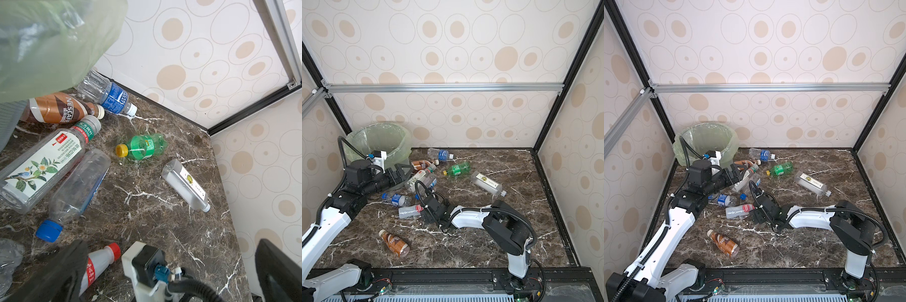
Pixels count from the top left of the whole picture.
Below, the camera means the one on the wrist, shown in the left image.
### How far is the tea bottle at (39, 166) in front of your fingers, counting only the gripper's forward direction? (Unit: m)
0.160 m

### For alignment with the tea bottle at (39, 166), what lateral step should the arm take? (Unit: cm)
left by 19.3 cm

